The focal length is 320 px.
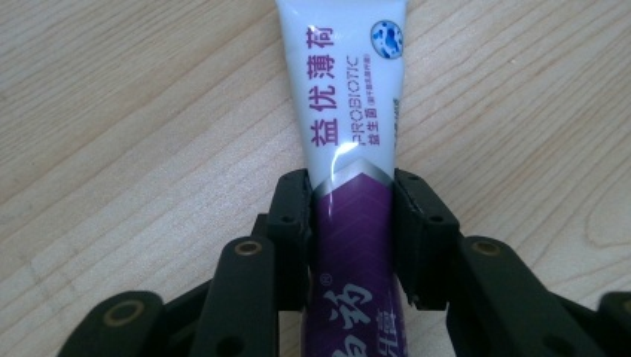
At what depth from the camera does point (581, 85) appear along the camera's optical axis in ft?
0.369

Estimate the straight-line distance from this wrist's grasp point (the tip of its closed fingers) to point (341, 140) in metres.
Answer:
0.031

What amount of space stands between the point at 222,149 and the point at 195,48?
0.038m

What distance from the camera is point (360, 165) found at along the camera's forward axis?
8.6 centimetres

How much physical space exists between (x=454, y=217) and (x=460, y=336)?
0.025 m

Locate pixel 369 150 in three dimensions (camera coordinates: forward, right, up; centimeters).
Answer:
(8.7, 1.5, 0.7)

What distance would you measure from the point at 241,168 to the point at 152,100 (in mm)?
40

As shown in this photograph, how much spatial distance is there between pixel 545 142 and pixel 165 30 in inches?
5.52

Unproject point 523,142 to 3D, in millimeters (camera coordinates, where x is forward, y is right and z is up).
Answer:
(111, 73, 12)

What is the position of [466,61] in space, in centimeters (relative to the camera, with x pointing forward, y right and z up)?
(11.3, 5.4, 4.1)

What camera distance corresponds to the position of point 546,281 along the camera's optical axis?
0.109 m

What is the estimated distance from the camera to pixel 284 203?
0.258 feet

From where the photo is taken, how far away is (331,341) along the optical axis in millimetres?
75

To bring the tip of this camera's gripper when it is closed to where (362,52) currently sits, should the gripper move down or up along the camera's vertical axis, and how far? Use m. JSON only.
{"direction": "up", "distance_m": 0.042}

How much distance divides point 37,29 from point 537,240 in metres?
0.192

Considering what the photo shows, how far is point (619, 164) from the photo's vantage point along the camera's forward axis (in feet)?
0.362

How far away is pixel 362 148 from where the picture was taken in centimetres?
8.7

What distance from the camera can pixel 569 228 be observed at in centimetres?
10.9

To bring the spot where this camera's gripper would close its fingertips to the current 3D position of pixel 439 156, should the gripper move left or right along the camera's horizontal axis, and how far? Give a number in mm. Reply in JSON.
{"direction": "right", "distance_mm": 33}

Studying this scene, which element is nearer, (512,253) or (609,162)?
(512,253)

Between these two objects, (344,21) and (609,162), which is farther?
(609,162)

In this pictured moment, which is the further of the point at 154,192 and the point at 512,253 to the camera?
the point at 154,192

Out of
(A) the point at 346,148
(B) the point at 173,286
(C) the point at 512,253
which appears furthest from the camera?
(B) the point at 173,286

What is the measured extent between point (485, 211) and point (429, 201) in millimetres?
45

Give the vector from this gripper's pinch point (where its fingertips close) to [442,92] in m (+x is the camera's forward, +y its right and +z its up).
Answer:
(0.000, 0.034, 0.037)

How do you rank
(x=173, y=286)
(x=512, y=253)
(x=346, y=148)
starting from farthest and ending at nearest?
(x=173, y=286), (x=346, y=148), (x=512, y=253)

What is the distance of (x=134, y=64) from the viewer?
0.115m
